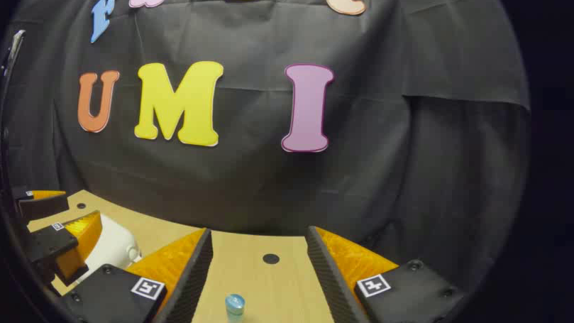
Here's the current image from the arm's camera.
| camera range to the surface at x=438, y=118 | 69.0 cm. |
| the surface at x=276, y=234 observed depth | 82.4 cm. |
| the surface at x=230, y=13 z-depth | 61.6 cm. |
| the surface at x=144, y=186 range from camera | 74.9 cm. |
